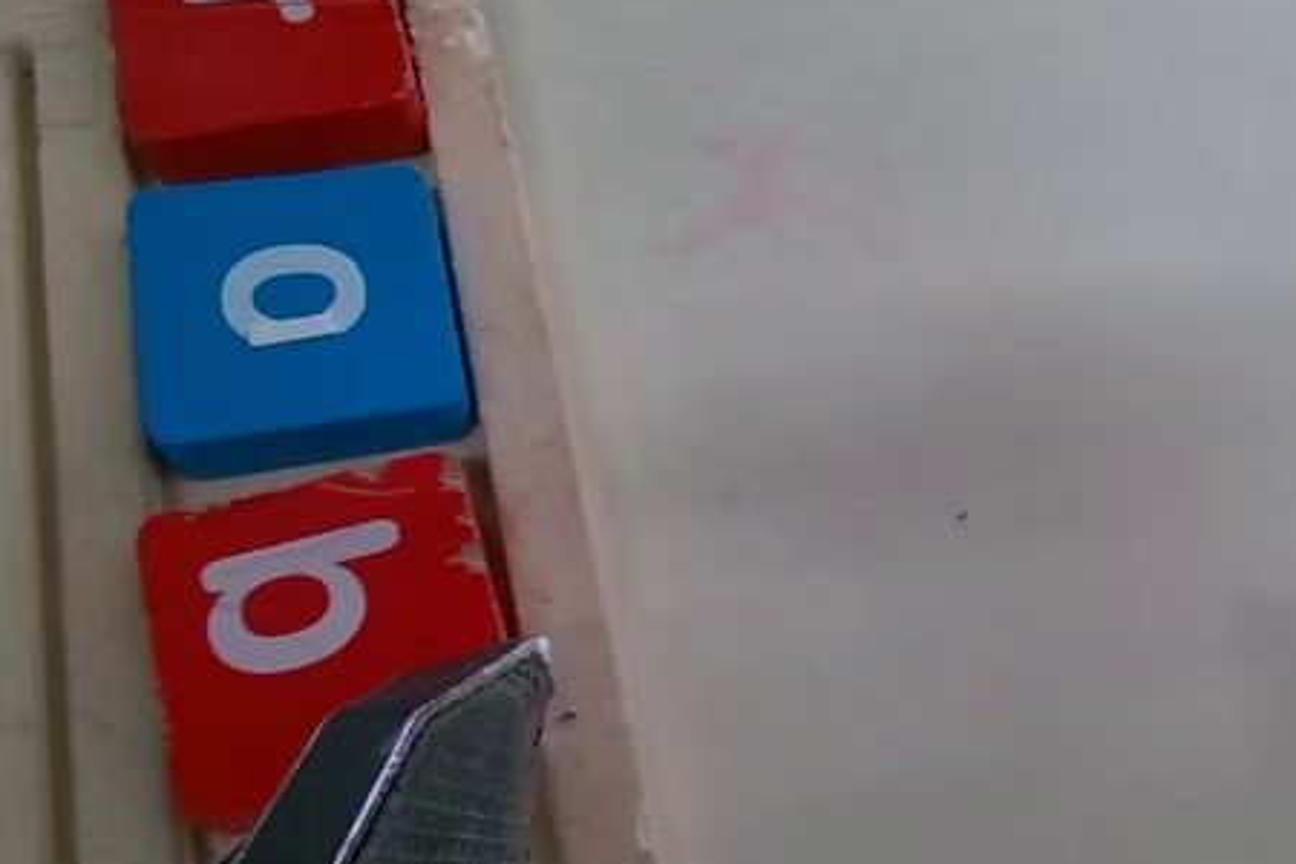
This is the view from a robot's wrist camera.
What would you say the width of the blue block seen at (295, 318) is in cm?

~3.1 cm

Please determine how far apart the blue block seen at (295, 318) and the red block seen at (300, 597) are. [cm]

~3.1 cm

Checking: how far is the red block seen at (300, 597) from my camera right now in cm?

~10.6 cm

